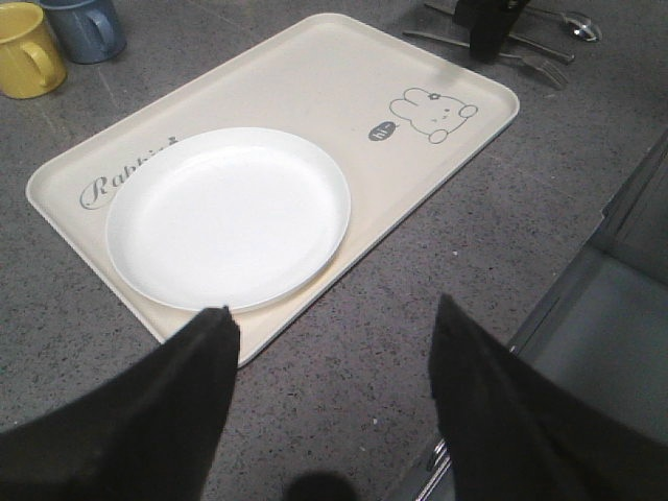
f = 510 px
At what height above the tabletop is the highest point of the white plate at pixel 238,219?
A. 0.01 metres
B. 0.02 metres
B

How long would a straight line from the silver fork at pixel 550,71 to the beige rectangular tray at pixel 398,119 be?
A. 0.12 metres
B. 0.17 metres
B

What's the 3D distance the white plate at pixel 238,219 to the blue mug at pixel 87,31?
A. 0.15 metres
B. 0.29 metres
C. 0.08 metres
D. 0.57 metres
B

